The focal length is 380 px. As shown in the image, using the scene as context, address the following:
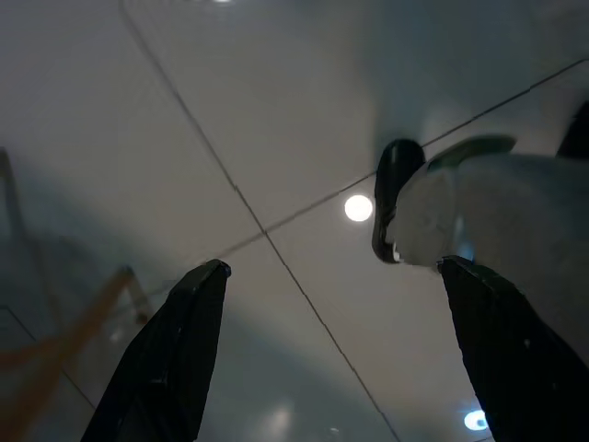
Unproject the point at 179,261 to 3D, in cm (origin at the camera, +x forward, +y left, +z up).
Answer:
(71.7, 22.7, -8.2)

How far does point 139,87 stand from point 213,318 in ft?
2.08

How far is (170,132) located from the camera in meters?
0.64

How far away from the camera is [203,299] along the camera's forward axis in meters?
0.09

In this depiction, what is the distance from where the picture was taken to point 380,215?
62.2 centimetres

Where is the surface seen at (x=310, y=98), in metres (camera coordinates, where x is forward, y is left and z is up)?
(0.607, -0.020, 0.196)

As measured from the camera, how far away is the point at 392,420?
77.7 centimetres

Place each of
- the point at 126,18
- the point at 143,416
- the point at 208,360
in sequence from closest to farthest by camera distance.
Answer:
the point at 143,416 → the point at 208,360 → the point at 126,18

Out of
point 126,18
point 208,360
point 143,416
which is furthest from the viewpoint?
point 126,18

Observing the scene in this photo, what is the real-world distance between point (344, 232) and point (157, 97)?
1.292ft

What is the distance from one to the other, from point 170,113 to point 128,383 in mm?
632

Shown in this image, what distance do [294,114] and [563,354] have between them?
583 millimetres

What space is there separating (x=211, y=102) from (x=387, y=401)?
672 mm

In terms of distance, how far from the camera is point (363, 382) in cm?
76.2

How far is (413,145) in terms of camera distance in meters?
0.60

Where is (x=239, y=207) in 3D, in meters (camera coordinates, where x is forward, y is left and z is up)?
(0.667, 0.104, 0.020)

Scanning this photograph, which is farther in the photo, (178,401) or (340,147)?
(340,147)

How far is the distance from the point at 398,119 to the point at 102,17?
507 millimetres

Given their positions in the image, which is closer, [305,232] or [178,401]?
[178,401]

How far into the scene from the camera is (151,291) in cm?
73.4

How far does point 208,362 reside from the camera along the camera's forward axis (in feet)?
0.30

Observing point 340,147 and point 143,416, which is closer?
point 143,416

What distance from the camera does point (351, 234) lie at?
2.192 feet
